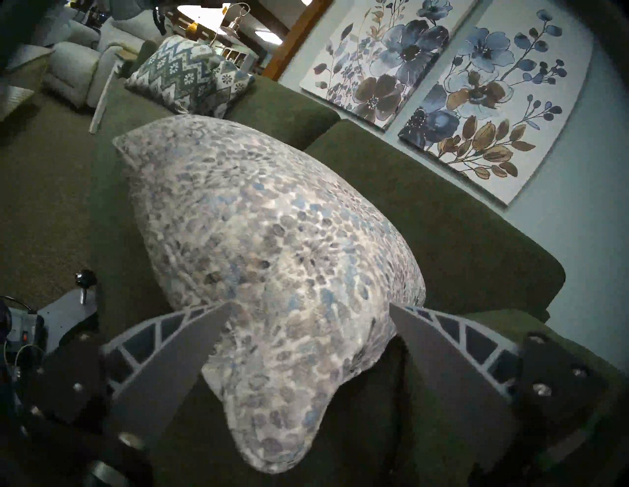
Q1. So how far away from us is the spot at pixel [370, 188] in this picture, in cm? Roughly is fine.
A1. 79 cm

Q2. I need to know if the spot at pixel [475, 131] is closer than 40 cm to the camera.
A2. no

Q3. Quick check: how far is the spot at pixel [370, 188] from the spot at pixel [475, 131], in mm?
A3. 620 mm

